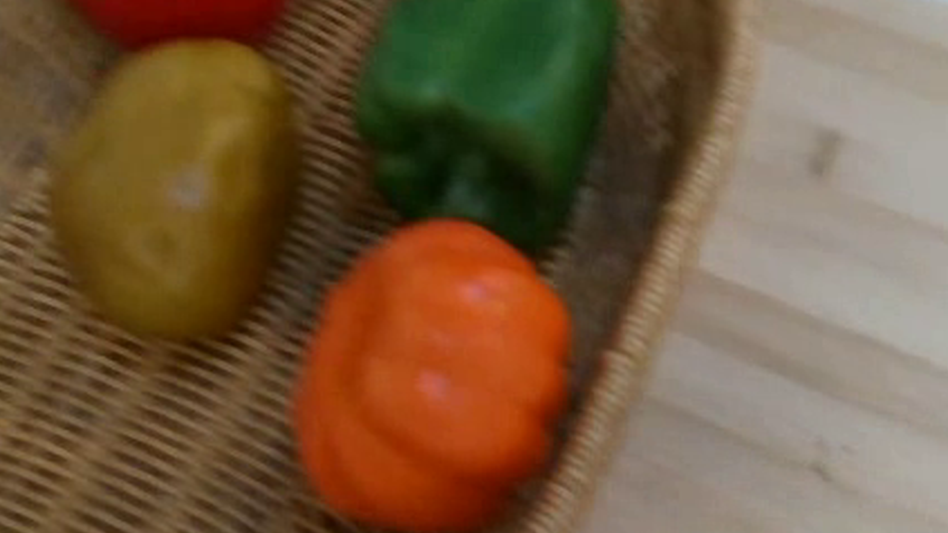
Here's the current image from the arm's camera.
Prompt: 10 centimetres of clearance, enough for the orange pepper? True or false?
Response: True.

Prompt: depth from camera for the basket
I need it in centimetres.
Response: 39.1 centimetres.

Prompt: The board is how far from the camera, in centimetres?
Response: 39.5 centimetres.

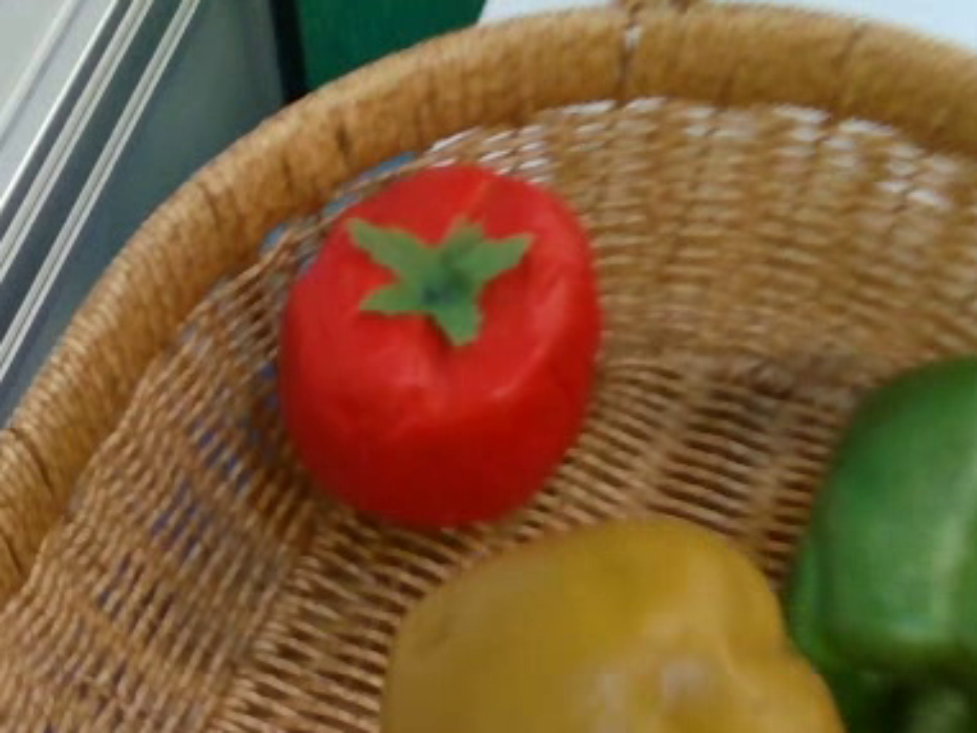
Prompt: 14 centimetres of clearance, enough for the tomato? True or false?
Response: True.

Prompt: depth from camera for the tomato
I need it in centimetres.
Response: 31.6 centimetres.

